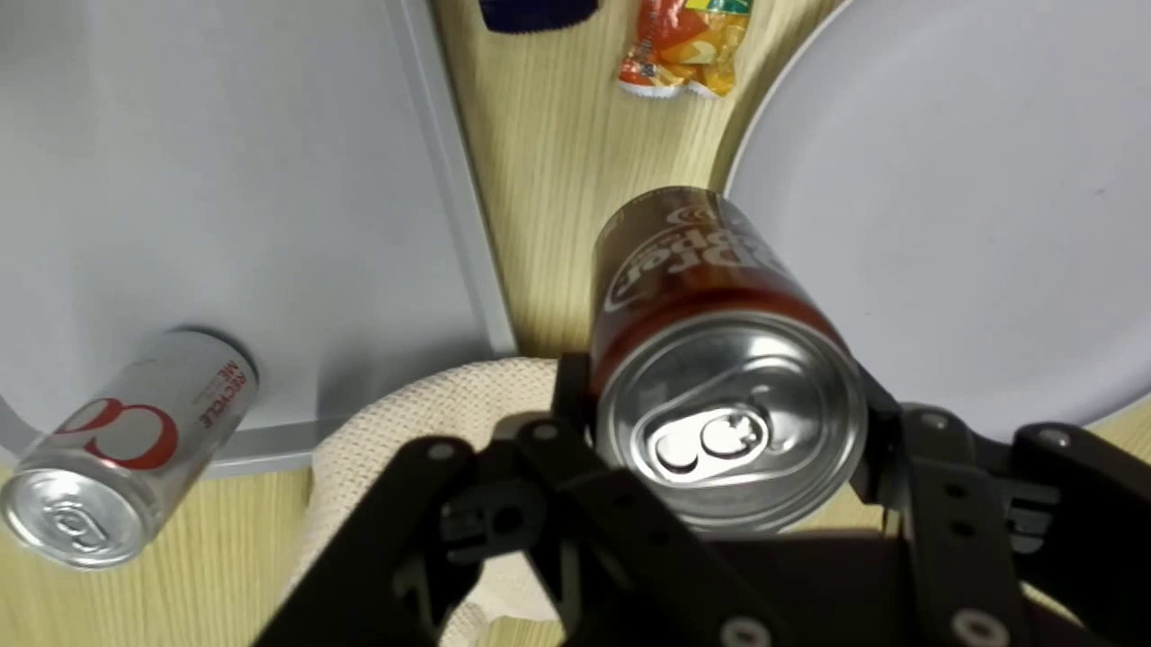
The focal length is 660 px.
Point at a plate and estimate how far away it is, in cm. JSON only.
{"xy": [941, 187], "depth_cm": 29.6}
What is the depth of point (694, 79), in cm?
26.4
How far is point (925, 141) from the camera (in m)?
0.287
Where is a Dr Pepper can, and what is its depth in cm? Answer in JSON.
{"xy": [725, 371], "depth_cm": 13.1}
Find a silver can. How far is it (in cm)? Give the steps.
Position in the image: (105, 474)
Endpoints: (85, 404), (183, 496)
Apparent span = √((183 - 85)² + (496 - 404)²) = 134 px
Physical span ≈ 5.5 cm
Depth = focal length · physical span / apparent span = 660 · 5.5 / 134 = 27.1 cm
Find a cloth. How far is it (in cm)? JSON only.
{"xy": [453, 405], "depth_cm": 31.6}
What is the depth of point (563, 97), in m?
0.281
